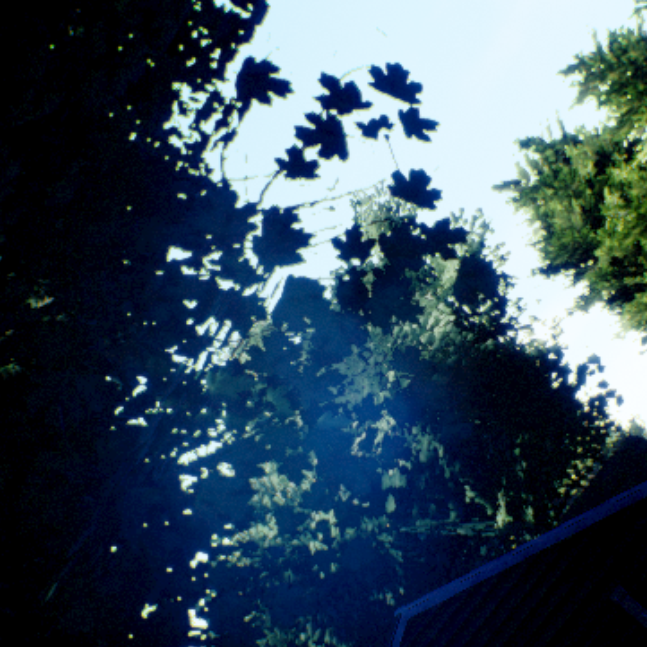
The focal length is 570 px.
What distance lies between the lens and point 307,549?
22.7 meters

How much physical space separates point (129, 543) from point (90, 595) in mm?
417

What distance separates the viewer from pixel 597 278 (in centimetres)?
2505

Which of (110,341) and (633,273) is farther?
(633,273)

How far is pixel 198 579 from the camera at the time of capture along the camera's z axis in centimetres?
479

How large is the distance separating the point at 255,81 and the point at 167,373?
2.65 metres

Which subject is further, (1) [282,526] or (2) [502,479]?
(2) [502,479]

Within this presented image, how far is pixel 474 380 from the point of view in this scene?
22.3m

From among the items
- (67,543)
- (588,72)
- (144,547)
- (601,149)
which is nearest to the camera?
(144,547)

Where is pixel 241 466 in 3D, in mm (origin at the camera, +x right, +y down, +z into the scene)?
(-696, 1259, 5024)

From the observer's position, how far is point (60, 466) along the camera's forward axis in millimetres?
4273

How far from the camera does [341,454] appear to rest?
5.17m

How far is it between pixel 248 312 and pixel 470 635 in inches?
289

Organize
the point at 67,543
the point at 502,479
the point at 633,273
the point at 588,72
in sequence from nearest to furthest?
1. the point at 67,543
2. the point at 588,72
3. the point at 502,479
4. the point at 633,273

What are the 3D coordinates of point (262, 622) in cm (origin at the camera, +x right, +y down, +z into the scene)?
(-267, 1351, 2543)

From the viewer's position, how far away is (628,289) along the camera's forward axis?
25.2 metres

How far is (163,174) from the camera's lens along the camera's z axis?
15.4 feet

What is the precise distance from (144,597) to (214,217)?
123 inches

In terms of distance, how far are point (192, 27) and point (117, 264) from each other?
1.85 meters

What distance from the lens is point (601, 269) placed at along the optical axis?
2492 centimetres

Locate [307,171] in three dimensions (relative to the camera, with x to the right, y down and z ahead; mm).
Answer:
(-113, -1293, 5075)

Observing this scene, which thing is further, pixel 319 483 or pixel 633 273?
pixel 633 273

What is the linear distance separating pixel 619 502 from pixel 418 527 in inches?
632
